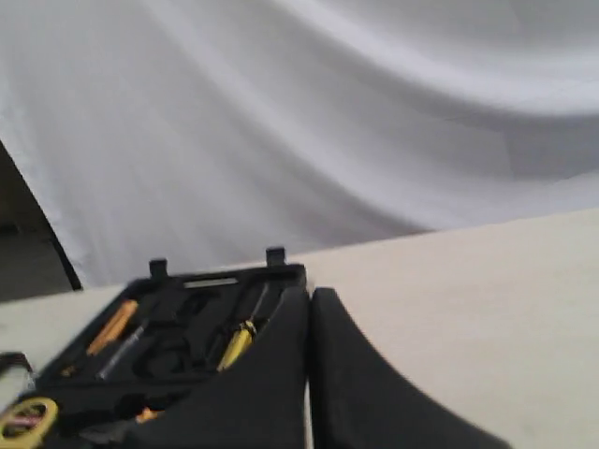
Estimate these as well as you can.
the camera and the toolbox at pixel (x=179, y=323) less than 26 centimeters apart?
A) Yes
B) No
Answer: B)
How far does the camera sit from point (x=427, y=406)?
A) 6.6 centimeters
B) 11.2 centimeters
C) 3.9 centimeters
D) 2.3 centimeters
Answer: A)
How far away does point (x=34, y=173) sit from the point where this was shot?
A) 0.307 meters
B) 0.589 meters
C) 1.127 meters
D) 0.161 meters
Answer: C)
